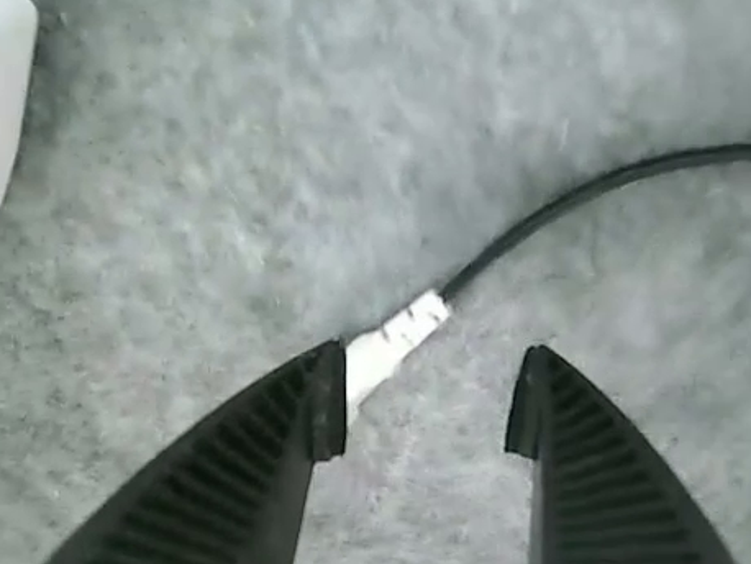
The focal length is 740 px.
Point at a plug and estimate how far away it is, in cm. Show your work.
Position in the image: (395, 332)
Endpoints: (363, 333), (398, 365)
Apparent span = sqrt((398 - 363)^2 + (365 - 333)^2) = 47 px
Actual span: about 1.1 cm
Depth = focal length * actual span / apparent span = 740 * 1.1 / 47 = 17.3 cm
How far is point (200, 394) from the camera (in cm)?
17.8
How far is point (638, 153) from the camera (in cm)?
15.5
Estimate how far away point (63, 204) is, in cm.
16.0
